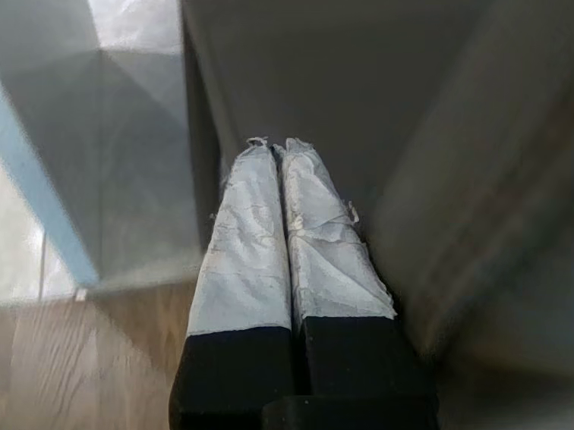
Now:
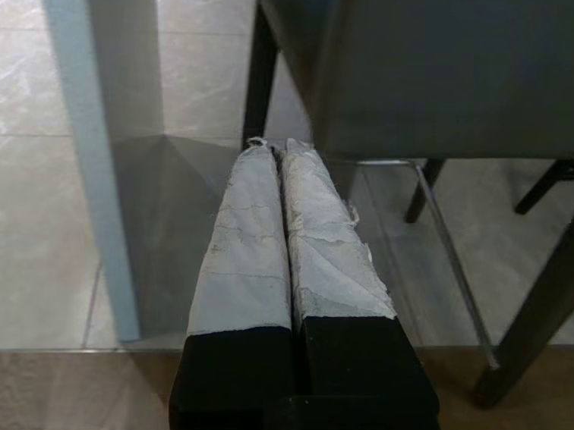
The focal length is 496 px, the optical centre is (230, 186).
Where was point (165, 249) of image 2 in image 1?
[115, 179]
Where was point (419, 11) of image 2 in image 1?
out of view
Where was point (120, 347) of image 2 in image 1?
[79, 293]
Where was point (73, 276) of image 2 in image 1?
[18, 222]
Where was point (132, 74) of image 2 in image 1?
out of view
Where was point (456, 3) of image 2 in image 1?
out of view
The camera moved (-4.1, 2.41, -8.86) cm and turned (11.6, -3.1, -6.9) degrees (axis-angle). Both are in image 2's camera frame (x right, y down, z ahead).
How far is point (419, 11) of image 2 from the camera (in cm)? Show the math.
In image 1: out of view, so can't triangulate
Estimated depth ≈ 35.2 cm
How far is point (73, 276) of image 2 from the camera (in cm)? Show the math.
In image 1: (18, 222)
Lens distortion: small
With the camera's turn undone = (18, 222) rotated by (-11.6, 3.1, 6.9) degrees = (34, 299)
Parallax in x = 34 − 73 = -39 px
Pixels from centre = 34 − 230 = -196 px
Depth = (focal length × move right − pixels from centre × move ahead) / parallax = (496 × (-4.1) − (-196) × (-8.86)) / (-39) = (-2033.6 − 1736.56) / (-39) = -3770.16 / (-39) = 96.7 cm
